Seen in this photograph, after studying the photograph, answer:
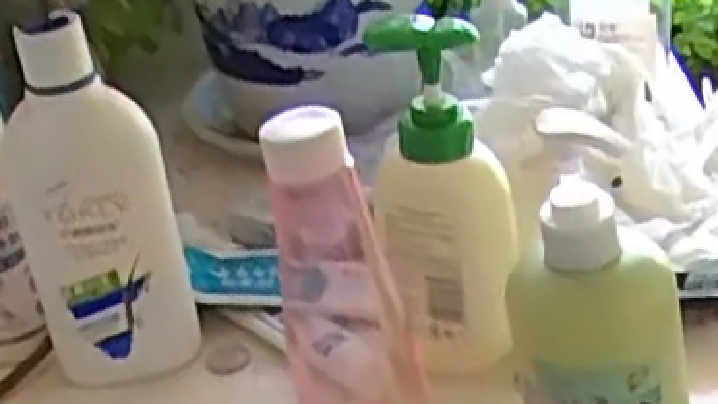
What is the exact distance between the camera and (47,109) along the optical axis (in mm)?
559

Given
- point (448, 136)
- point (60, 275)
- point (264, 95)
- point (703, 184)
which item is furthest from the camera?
point (264, 95)

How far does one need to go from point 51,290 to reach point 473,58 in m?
0.38

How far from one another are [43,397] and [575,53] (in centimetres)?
34.3

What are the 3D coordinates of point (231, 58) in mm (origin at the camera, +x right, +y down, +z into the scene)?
(-91, -103, 832)

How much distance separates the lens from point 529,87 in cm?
60.9

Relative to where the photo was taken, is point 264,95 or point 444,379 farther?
point 264,95

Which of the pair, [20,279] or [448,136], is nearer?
[448,136]

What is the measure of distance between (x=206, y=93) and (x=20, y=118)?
0.32 meters

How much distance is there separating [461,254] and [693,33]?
0.55 metres

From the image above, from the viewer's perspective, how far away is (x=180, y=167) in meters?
0.86

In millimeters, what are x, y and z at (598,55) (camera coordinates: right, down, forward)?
(137, -84, 649)

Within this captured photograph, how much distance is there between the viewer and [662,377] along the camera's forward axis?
17.87 inches

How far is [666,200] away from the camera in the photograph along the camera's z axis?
25.00 inches

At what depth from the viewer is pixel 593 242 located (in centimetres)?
45.0

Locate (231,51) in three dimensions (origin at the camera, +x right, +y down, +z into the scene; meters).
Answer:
(-0.090, -0.107, 0.823)

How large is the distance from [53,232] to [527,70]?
0.843ft

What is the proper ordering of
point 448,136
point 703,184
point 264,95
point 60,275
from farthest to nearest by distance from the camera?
1. point 264,95
2. point 703,184
3. point 60,275
4. point 448,136

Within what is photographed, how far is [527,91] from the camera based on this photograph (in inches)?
23.89

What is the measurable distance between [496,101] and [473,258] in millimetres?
91

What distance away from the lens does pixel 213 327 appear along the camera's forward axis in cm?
65.6

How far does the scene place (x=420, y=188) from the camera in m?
0.54

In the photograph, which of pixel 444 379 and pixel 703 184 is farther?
pixel 703 184
